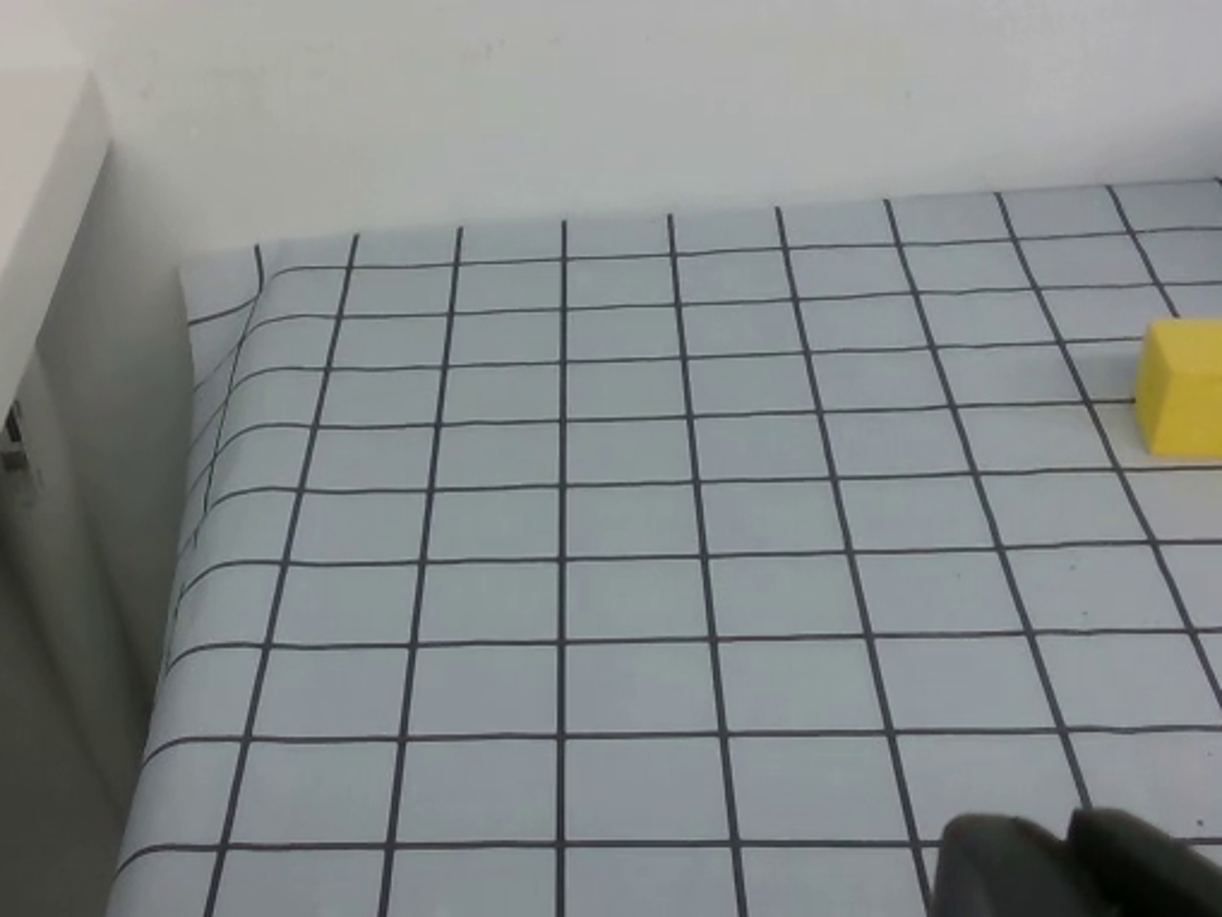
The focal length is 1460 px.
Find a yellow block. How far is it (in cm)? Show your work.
Location: (1194, 366)
Edge pixels: (1193, 320), (1193, 454)
Size in the image = 454 - 320 = 134 px
Actual size ≈ 4.8 cm
Depth = focal length · actual size / size in the image = 1460 · 4.8 / 134 = 52.3 cm
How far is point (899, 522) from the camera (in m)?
0.509
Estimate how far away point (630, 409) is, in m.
0.570
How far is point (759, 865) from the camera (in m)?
0.400
